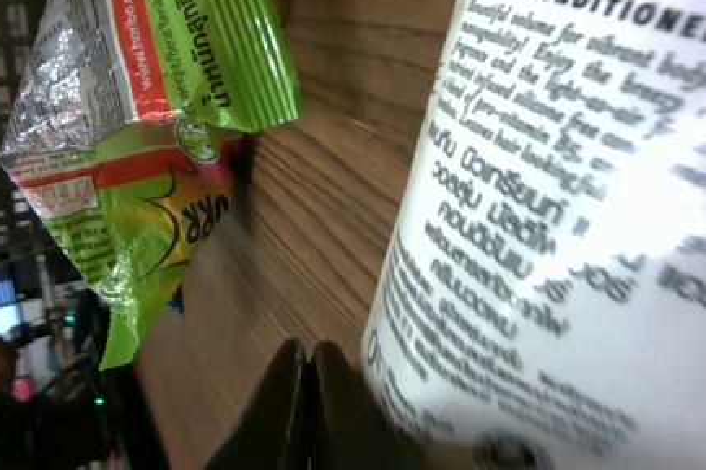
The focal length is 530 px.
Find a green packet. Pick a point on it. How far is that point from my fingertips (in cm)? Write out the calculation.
Where the fingertips would meet: pixel (309, 368), depth ≈ 9.5 cm
Green packet: pixel (161, 73), depth ≈ 11.7 cm
Forward = object depth − fingertip depth = 11.7 − 9.5 = 2.2 cm
Right of the fingertips ≈ -3.3 cm
Down from the fingertips ≈ -5.7 cm
Distance = √(forward² + right² + down²) = √(2.2² + (-3.3)² + (-5.7)²) = 6.9 cm
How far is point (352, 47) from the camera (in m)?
0.13
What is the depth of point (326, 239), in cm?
15.0
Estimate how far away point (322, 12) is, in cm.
13.5
